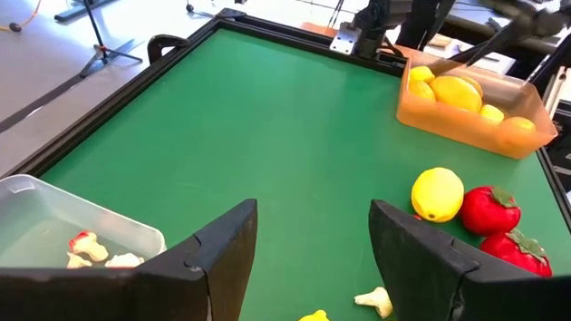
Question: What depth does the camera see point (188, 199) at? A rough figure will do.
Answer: 381 millimeters, roughly.

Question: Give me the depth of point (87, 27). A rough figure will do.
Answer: Somewhere near 2194 millimeters.

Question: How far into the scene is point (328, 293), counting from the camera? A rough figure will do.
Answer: I'd estimate 323 millimeters.

